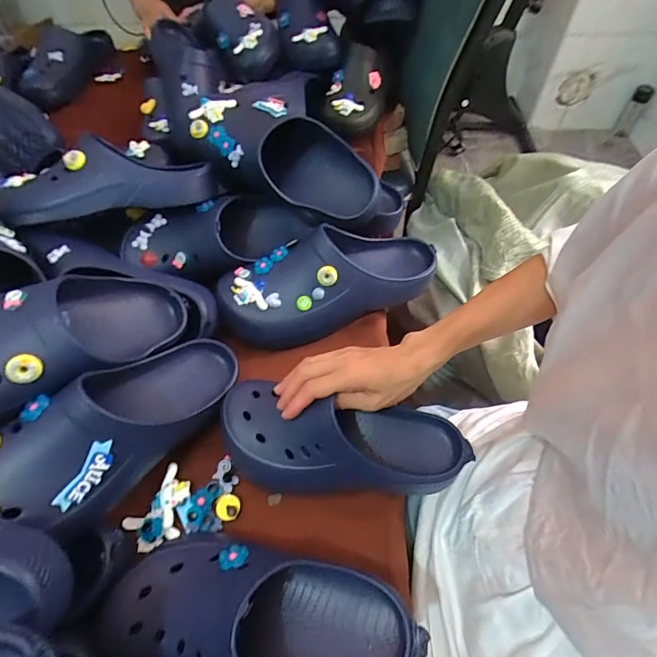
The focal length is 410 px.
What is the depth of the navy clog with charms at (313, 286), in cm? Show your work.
Endpoints: (227, 327), (426, 243)
True size ≈ 28.8 cm
Size in the image = √((426 - 227)² + (327 - 243)²) = 216 px
Depth = focal length × true size / size in the image = 410 × 28.8 / 216 = 54.7 cm
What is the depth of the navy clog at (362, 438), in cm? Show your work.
Endpoints: (222, 414), (473, 459)
True size ≈ 26.6 cm
Size in the image = √((473 - 222)² + (459 - 414)²) = 255 px
Depth = focal length × true size / size in the image = 410 × 26.6 / 255 = 42.8 cm
